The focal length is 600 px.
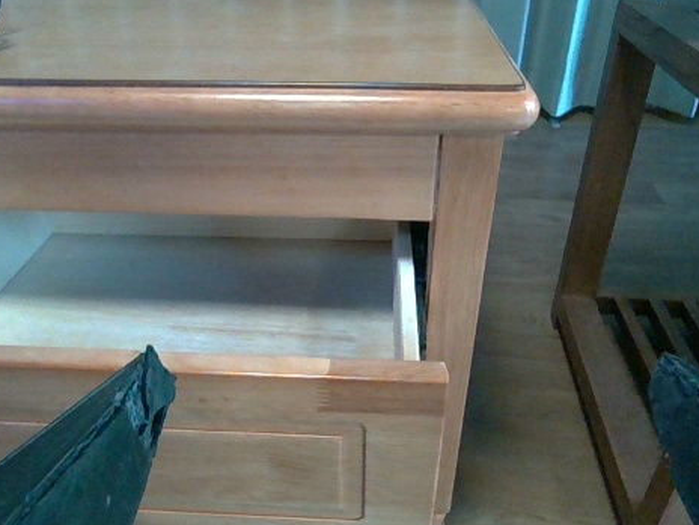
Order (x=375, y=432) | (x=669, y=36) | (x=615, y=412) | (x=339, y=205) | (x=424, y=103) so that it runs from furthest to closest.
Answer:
(x=615, y=412)
(x=669, y=36)
(x=339, y=205)
(x=424, y=103)
(x=375, y=432)

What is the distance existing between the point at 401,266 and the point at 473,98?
12.7cm

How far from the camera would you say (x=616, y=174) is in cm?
76.4

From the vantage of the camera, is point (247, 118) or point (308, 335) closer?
point (247, 118)

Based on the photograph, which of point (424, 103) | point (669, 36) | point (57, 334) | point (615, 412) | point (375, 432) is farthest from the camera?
point (615, 412)

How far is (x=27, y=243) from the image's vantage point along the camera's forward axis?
0.538 metres

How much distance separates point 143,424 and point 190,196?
0.307 m

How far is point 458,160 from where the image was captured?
0.361 meters

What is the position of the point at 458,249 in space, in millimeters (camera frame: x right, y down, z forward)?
(72, -9, 398)

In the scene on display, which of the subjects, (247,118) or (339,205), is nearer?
(247,118)

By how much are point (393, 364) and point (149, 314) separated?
267 millimetres

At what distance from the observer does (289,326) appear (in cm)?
47.0

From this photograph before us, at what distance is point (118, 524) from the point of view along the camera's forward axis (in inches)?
3.39

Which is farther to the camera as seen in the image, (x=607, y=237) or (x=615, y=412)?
(x=607, y=237)

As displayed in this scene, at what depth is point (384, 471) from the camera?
31.6 cm

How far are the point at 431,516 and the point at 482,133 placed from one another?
21.7cm

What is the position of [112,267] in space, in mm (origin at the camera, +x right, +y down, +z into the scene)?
(-211, 4, 533)

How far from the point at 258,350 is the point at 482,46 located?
0.888ft

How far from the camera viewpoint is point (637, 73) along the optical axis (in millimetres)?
683

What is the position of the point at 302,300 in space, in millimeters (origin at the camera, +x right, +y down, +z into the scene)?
(-39, 31, 497)

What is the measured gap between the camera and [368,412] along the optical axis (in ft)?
0.955

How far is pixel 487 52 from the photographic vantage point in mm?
393
